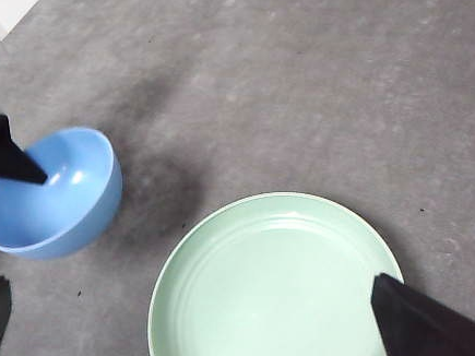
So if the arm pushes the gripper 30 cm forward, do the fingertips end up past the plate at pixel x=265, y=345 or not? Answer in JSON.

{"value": true}

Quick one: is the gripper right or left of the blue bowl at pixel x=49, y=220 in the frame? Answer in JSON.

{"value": "right"}

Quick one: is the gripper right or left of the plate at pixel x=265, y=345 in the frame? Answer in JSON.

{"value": "left"}

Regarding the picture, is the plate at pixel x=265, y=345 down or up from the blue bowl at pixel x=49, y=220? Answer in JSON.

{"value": "down"}

